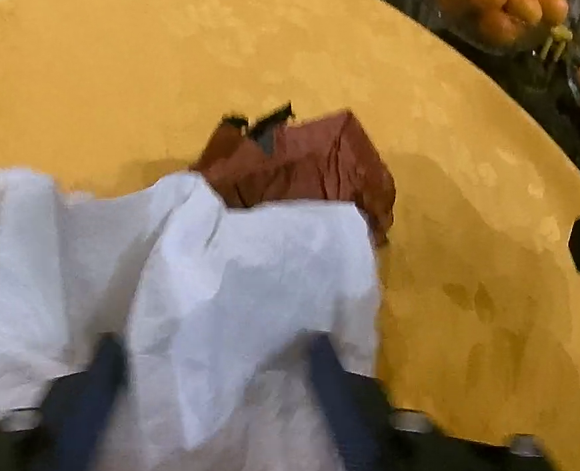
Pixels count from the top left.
pixel of the crumpled white paper sheet = (213, 306)
crumpled reddish-brown wrapper position in the image = (307, 166)
point-to-point distance the spot at pixel (473, 329)–the spot at pixel (529, 411) = 5.0 cm
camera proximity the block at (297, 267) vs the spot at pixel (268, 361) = block not found
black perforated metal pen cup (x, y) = not in view
further back: the spot at pixel (321, 265) or the spot at pixel (471, 85) = the spot at pixel (471, 85)
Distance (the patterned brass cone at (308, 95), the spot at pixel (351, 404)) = not in frame
